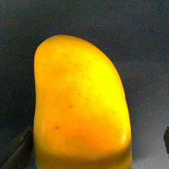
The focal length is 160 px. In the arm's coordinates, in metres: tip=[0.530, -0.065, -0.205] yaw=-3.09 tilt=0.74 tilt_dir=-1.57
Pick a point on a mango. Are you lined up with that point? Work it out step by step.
Mango: pixel (81, 113)
Spot straight below the gripper: (94, 130)
Gap right in the image: about -0.009 m
Gap up in the image: about 0.008 m
Image right, in the arm's axes = (cos(yaw), sin(yaw)) = (cos(-3.09), sin(-3.09)) = (-0.999, -0.052)
Image up, in the arm's axes = (-sin(yaw), cos(yaw)) = (0.052, -0.999)
Move = gap right * image right + gap up * image up = -0.009 * (-0.999, -0.052) + 0.008 * (0.052, -0.999) = (0.009, -0.008) m
Goal = tip + move = (0.530, -0.065) + (0.009, -0.008) = (0.539, -0.073) m
Length of the move = sqrt(0.009^2 + (-0.008)^2) = 0.012 m
Lined up (within 0.02 m)? 0.012 < 0.02, so yes
